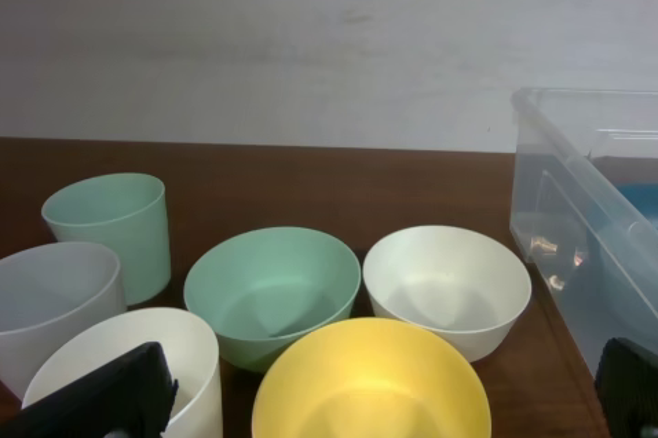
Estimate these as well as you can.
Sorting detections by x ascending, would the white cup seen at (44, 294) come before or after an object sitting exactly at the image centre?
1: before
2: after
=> 1
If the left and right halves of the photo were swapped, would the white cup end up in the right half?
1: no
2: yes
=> 2
